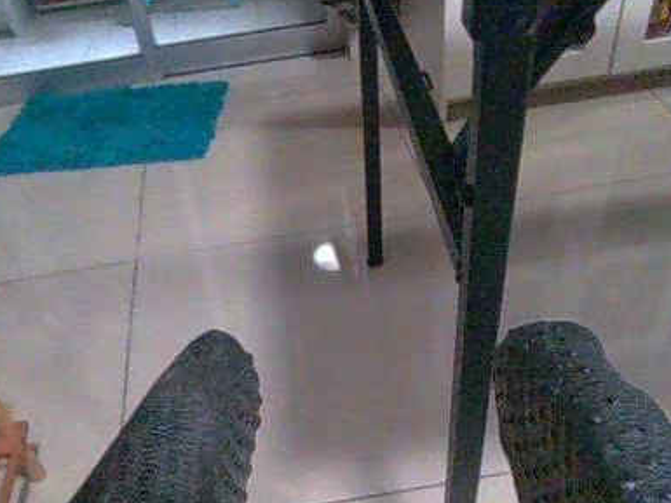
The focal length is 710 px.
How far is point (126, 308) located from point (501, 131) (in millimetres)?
847

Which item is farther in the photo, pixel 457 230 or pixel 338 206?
pixel 338 206

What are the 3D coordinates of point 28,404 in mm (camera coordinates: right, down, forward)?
(-437, 218, 978)

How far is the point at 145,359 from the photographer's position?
3.363 feet

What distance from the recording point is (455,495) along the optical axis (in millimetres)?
586

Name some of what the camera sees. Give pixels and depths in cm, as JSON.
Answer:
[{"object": "table leg", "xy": [480, 241], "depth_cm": 43.4}]

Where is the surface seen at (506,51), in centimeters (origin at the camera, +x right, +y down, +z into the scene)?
(8.5, -9.9, 36.1)

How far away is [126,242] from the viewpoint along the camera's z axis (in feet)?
4.047

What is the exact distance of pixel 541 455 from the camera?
0.264 ft

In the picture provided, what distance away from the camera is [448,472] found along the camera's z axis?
58.3cm

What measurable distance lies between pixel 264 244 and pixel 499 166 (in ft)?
2.705

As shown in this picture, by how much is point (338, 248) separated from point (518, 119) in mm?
798

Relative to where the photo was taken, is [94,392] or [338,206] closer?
[94,392]

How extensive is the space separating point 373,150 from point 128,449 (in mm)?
983

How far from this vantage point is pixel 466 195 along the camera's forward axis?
42.4 cm

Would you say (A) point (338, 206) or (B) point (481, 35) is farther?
(A) point (338, 206)

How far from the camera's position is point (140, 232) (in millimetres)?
1252

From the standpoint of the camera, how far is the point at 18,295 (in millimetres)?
1156
